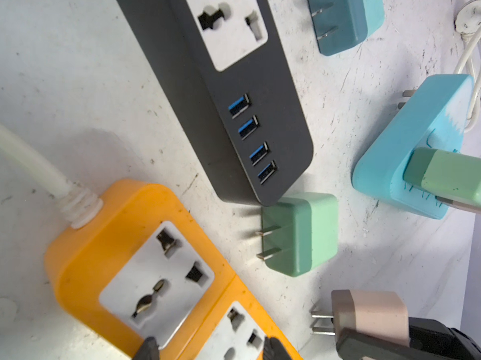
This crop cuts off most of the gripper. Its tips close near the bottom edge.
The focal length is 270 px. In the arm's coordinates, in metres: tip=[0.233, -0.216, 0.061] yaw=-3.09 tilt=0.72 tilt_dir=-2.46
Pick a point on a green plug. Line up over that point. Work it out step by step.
Green plug: at (463, 178)
Spot straight below the gripper: (189, 334)
Error right in the image: about 0.186 m
Error up in the image: about 0.058 m
Image right, in the arm's axes = (cos(yaw), sin(yaw)) = (cos(-3.09), sin(-3.09)) = (-0.999, -0.052)
Image up, in the arm's axes = (-sin(yaw), cos(yaw)) = (0.052, -0.999)
Move = error right * image right + error up * image up = 0.186 * (-0.999, -0.052) + 0.058 * (0.052, -0.999) = (-0.183, -0.068) m
Goal = tip + move = (0.233, -0.216) + (-0.183, -0.068) = (0.050, -0.284) m
Length of the move = sqrt((-0.183)^2 + (-0.068)^2) = 0.195 m
Lined up before moving (within 0.02 m)? 0.195 >= 0.02, so no
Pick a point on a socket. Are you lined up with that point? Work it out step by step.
Socket: at (196, 10)
Spot straight below the gripper: (189, 334)
Error right in the image: about 0.002 m
Error up in the image: about 0.115 m
Image right, in the arm's axes = (cos(yaw), sin(yaw)) = (cos(-3.09), sin(-3.09)) = (-0.999, -0.052)
Image up, in the arm's axes = (-sin(yaw), cos(yaw)) = (0.052, -0.999)
Move = error right * image right + error up * image up = 0.002 * (-0.999, -0.052) + 0.115 * (0.052, -0.999) = (0.004, -0.115) m
Goal = tip + move = (0.233, -0.216) + (0.004, -0.115) = (0.237, -0.331) m
Length of the move = sqrt(0.004^2 + (-0.115)^2) = 0.115 m
Lined up (within 0.02 m)? 0.115 >= 0.02, so no
